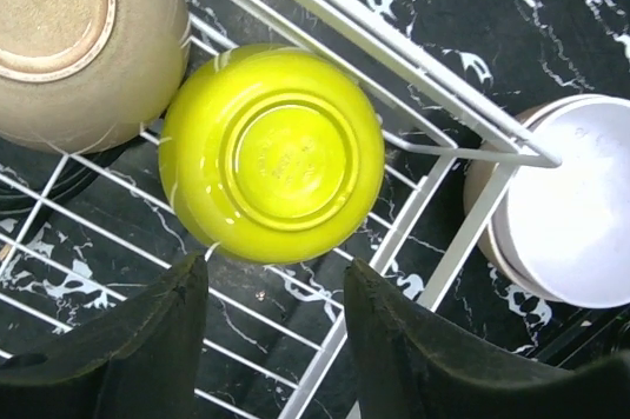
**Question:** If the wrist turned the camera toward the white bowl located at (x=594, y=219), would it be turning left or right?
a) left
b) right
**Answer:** b)

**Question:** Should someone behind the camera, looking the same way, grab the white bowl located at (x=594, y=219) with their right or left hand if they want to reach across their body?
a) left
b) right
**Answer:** a)

